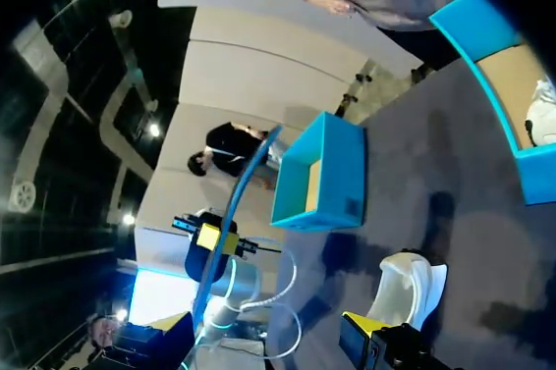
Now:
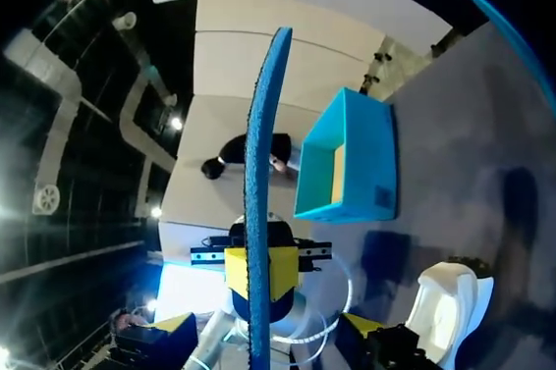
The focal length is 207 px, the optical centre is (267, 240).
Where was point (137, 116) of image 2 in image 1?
[117, 119]
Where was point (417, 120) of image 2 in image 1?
[386, 142]
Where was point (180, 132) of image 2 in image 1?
[159, 139]
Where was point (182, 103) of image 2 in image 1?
[162, 110]
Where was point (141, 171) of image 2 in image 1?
[116, 176]
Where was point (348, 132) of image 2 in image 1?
[325, 151]
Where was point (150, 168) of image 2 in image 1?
[125, 173]
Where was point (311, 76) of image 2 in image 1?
[292, 93]
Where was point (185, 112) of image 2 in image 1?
[166, 119]
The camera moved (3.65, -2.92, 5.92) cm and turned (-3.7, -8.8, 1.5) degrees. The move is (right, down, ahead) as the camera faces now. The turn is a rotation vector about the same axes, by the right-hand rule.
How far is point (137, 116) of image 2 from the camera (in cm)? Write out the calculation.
Match in image 1: (117, 119)
Lens distortion: too large to triangulate
Depth ≈ 321.8 cm
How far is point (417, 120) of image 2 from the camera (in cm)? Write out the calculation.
Match in image 1: (386, 142)
Lens distortion: too large to triangulate
Depth ≈ 29.3 cm
